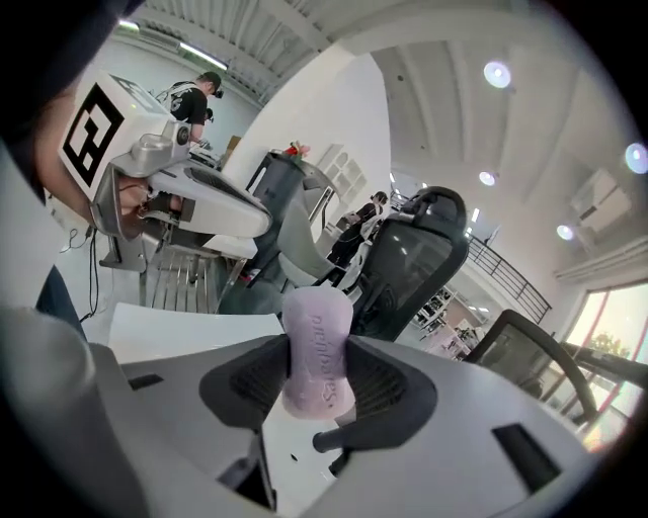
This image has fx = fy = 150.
the soap depth estimate ... 9.6 cm
